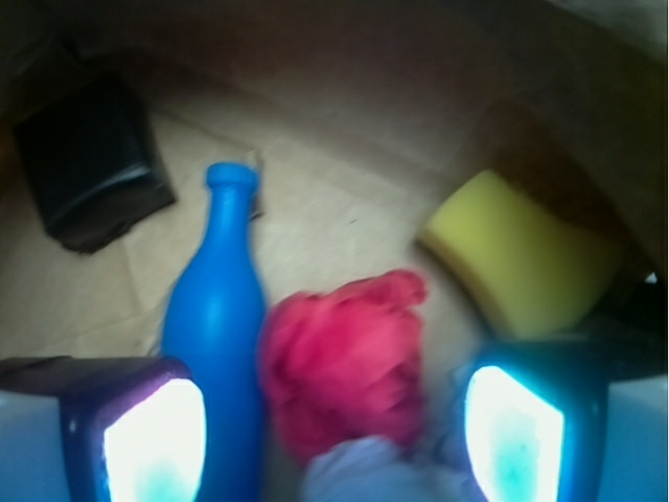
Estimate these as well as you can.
**Not the pixel distance, the real one: how far is the black box at (92, 157) from the red crumpled cloth at (346, 357)?**
around 0.102 metres

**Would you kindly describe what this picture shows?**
Between two brightly lit gripper fingers, the picture shows a blue bottle shape, a crumpled red item, a black block, a yellow block and some whitish material on a brown surface.

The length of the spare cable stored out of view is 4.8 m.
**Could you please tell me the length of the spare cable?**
The spare cable is 4.8 m long.

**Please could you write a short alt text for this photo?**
Gripper above assorted colourful objects

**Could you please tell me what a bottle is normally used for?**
It is normally used for holding and pouring liquids.

